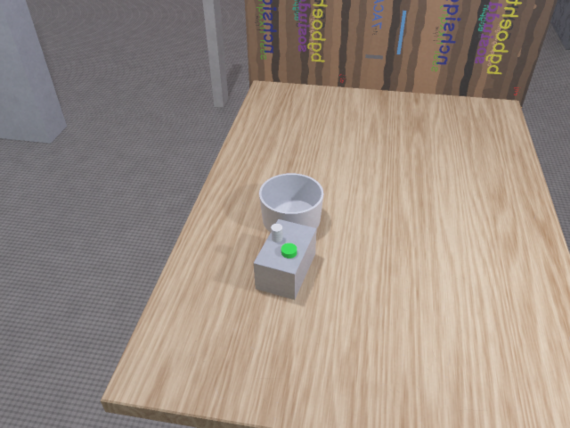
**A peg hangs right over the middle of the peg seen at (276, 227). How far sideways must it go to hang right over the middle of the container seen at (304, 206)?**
107 mm

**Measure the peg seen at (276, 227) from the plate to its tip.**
22 mm

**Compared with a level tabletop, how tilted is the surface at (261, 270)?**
90°

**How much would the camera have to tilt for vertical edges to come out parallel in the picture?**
41°

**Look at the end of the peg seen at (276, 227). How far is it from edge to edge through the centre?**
16 mm

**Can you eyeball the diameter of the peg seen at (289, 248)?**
22 mm

